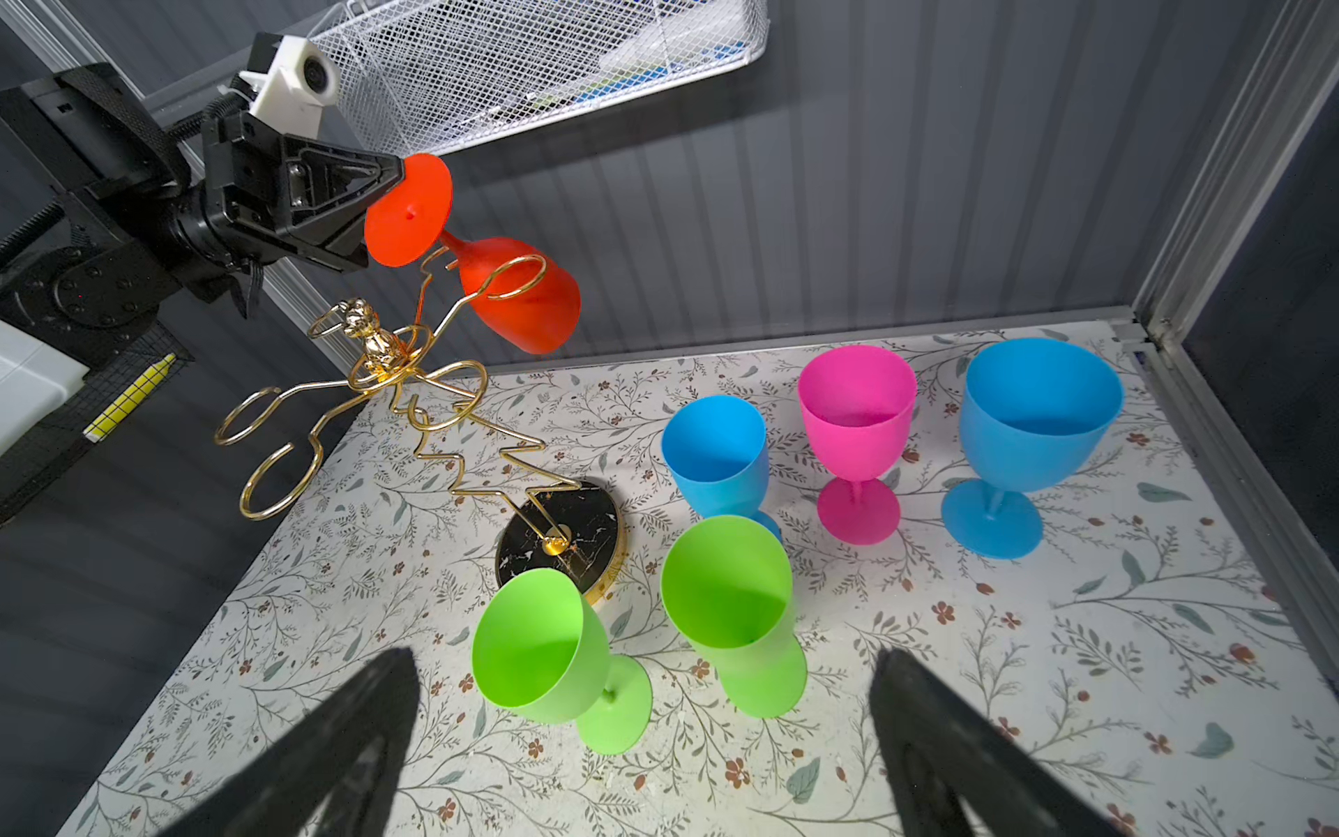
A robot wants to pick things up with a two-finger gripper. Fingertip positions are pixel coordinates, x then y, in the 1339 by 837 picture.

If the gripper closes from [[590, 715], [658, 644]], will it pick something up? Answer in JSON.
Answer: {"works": false, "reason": "slips"}

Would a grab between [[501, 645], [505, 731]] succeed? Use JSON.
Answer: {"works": false, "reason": "finger_hits_object"}

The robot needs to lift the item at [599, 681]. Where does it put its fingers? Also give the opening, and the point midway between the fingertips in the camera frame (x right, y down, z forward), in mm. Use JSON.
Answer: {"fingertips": [[509, 727], [609, 615]], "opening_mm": 90, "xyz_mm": [-57, 168, 323]}

